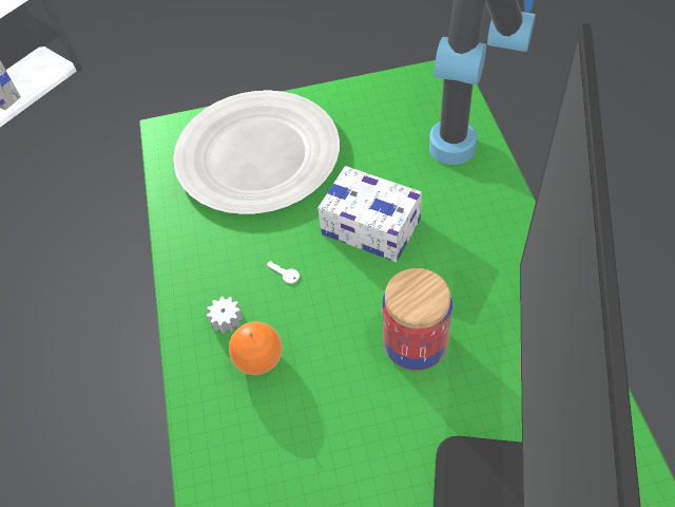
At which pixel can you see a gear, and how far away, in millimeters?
(224, 315), 961 millimeters

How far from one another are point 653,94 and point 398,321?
177.2 cm

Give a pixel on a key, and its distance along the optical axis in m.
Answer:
(286, 274), 1.016 m

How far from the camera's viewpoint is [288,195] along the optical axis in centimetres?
108.4

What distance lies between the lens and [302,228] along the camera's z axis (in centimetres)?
106.5

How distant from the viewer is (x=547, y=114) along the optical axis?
222.9 centimetres

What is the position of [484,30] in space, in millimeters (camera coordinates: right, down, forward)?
(502, -761, 2475)

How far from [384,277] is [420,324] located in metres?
0.188

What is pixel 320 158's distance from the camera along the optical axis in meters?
1.125

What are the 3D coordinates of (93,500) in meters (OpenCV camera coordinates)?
(-0.551, 0.556, 1.636)

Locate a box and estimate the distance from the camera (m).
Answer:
(370,213), 0.992 m

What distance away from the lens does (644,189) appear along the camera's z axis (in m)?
2.039

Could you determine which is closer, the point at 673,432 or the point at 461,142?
the point at 461,142

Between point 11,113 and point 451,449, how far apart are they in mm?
2050

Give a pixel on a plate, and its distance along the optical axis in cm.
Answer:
(256, 152), 115.2 cm

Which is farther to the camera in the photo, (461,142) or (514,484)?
(461,142)

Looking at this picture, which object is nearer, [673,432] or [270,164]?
[270,164]

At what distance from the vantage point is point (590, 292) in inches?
18.37

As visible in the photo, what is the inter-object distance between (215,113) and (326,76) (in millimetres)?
1260

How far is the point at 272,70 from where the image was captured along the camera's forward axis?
2428 millimetres

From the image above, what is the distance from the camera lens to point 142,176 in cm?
219.0
